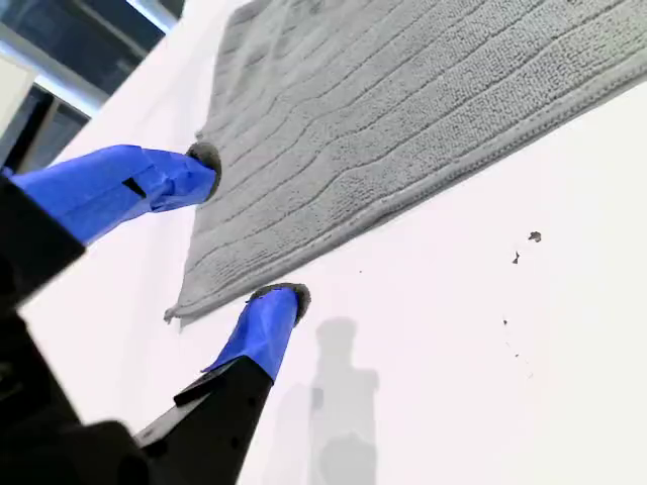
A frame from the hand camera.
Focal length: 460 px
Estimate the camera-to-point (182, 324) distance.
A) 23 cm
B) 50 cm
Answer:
A)
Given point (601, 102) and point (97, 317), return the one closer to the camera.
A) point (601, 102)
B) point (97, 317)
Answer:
A)
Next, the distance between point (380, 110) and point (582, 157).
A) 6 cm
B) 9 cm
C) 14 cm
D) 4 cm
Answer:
B)
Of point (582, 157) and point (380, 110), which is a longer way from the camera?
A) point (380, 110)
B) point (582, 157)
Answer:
A)
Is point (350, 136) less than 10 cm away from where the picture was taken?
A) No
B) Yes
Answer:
A)
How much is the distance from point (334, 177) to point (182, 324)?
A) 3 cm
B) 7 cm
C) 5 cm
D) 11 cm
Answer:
D)
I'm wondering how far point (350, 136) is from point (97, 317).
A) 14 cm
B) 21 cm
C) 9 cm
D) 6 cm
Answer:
B)
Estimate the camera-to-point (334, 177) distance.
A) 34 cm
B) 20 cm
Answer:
B)
